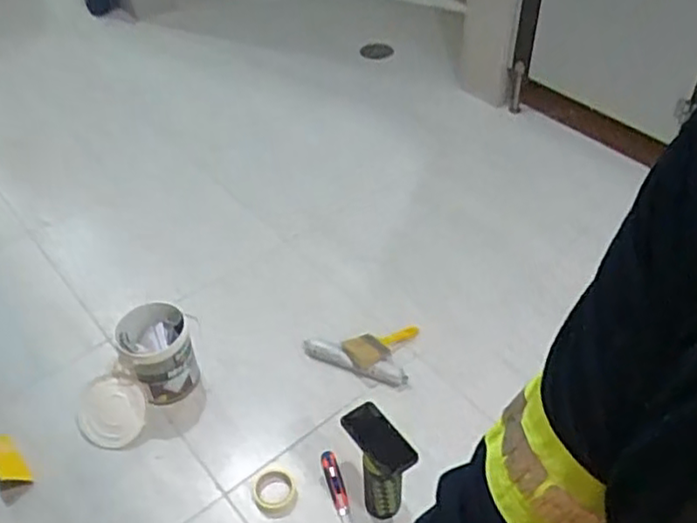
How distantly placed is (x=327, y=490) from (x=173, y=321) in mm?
563

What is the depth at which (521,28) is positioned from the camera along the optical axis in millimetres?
2580

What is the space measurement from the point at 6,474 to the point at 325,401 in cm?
76.9

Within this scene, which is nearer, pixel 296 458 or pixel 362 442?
pixel 362 442

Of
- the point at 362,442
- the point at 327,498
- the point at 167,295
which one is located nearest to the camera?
the point at 362,442

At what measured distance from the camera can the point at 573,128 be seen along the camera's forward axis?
274.0cm

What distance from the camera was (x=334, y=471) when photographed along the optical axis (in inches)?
62.99

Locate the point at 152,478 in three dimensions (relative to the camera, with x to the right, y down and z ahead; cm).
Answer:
(-46.4, 51.4, 160.8)

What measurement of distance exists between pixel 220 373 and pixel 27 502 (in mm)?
533

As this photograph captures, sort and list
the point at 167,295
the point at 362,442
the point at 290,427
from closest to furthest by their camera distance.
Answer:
the point at 362,442 < the point at 290,427 < the point at 167,295

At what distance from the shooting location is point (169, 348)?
170.6 cm

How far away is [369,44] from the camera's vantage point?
2.313 meters

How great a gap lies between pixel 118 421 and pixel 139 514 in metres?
0.254

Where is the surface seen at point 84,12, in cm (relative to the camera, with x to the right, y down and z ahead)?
(-84.6, -79.6, 217.5)

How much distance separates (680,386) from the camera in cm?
29.4

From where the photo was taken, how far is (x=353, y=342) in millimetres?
1855

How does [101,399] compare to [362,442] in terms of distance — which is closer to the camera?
[362,442]

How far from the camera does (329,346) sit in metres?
1.849

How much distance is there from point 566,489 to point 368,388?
58.70 inches

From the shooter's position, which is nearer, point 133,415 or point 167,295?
point 133,415

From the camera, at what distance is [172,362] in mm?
1719

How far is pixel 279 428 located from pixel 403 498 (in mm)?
369

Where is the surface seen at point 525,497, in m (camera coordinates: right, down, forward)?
(0.081, 0.108, 0.311)
